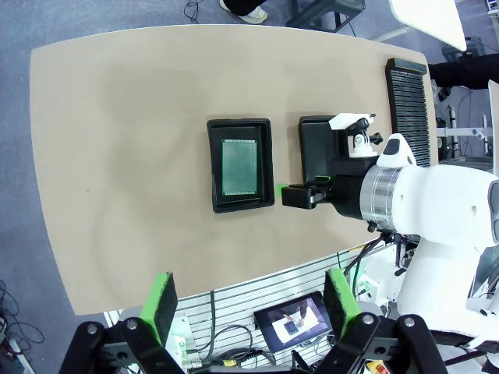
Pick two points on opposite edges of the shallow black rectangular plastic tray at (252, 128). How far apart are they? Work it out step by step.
Real size: about 18.9 cm
Opposite edges: (238, 119), (244, 208)
Size in pixels = sqrt((244 - 238)^2 + (208 - 119)^2) = 89 px
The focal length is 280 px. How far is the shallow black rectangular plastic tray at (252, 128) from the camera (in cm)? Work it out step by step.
Distance from the camera = focal length * real size / size in pixels = 280 * 18.9 / 89 = 59.5 cm
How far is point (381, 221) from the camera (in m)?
0.321
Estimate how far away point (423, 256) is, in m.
0.302
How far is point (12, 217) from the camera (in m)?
1.126
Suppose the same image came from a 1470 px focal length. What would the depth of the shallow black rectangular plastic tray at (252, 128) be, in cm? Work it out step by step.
Distance from the camera = focal length * real size / size in pixels = 1470 * 18.9 / 89 = 312.2 cm
